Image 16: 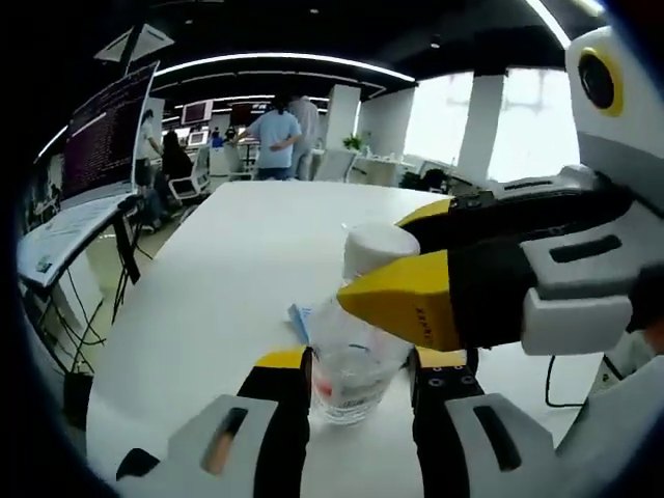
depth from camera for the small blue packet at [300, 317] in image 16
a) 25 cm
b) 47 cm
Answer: a) 25 cm
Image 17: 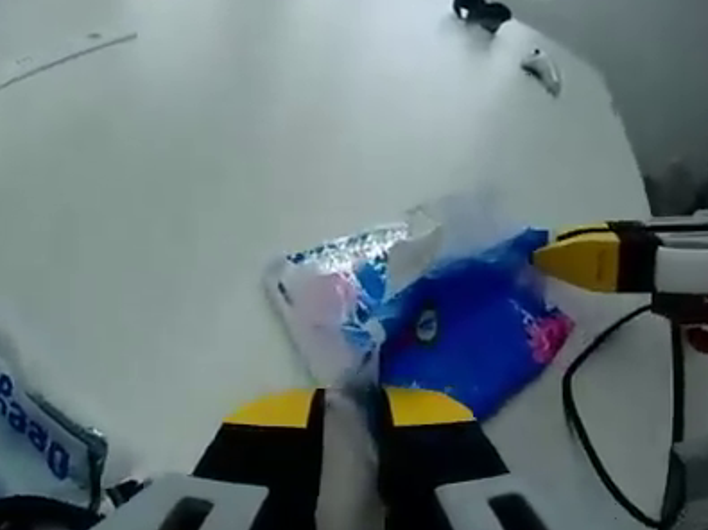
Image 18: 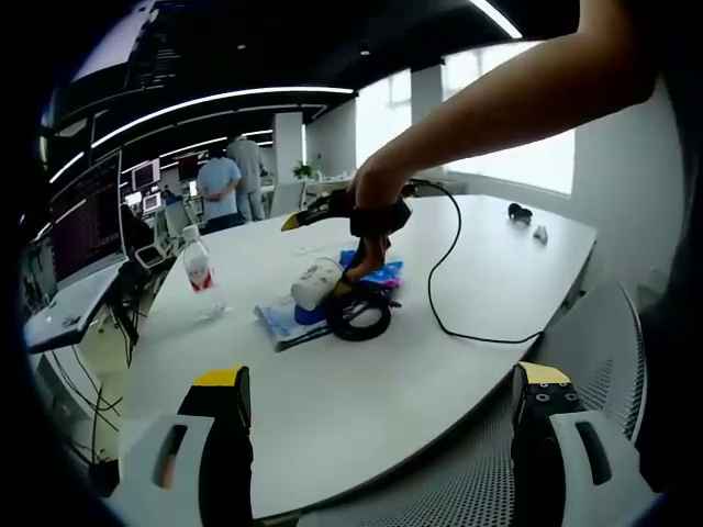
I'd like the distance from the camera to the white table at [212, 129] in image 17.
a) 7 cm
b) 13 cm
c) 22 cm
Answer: c) 22 cm
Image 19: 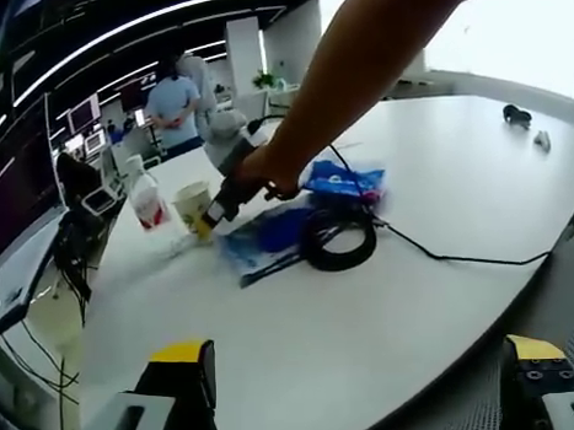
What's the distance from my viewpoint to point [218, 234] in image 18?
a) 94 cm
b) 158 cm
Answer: a) 94 cm
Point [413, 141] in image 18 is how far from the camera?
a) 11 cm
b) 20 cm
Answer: b) 20 cm
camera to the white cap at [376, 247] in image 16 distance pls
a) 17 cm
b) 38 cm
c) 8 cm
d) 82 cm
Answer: c) 8 cm
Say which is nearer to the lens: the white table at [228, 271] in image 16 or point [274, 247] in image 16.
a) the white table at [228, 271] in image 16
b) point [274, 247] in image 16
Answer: a) the white table at [228, 271] in image 16
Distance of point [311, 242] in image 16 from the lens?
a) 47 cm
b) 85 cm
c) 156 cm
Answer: a) 47 cm
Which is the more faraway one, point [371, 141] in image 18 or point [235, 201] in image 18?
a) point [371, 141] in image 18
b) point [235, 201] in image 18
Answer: a) point [371, 141] in image 18
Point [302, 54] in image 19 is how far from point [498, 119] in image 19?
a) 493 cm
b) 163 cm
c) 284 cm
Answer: a) 493 cm
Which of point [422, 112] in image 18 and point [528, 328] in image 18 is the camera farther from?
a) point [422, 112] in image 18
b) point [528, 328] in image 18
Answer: a) point [422, 112] in image 18
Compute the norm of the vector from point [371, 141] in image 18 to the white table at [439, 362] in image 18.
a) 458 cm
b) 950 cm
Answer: a) 458 cm
